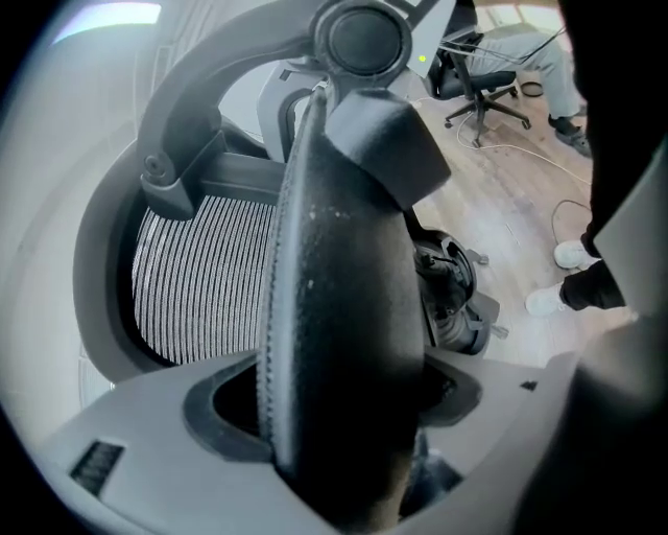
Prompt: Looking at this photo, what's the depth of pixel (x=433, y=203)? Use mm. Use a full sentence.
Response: Pixel (x=433, y=203) sits 901 mm from the camera.

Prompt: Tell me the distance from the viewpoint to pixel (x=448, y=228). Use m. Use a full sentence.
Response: Pixel (x=448, y=228) appears at a camera distance of 0.804 m.

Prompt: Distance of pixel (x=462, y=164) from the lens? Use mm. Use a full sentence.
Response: Pixel (x=462, y=164) lies at roughly 736 mm from the camera.

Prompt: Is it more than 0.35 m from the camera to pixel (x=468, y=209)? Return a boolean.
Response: True

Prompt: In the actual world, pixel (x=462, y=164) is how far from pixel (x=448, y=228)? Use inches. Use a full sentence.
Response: The Euclidean distance from pixel (x=462, y=164) to pixel (x=448, y=228) measures 17.9 in.

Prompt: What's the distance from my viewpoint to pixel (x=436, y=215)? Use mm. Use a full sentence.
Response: Measured from the camera, pixel (x=436, y=215) is 874 mm away.

